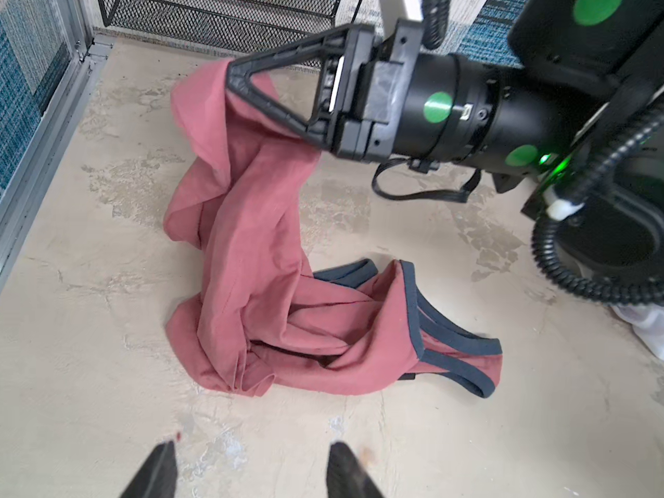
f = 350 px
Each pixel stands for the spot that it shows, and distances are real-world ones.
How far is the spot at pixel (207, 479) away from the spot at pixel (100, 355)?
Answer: 157 mm.
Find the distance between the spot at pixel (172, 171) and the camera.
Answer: 446 mm.
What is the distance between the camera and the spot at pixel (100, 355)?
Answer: 313 mm.
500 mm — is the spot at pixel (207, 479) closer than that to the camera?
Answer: Yes.
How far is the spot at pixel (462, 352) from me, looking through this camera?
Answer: 437 mm.
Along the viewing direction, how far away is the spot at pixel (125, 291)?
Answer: 352 mm.
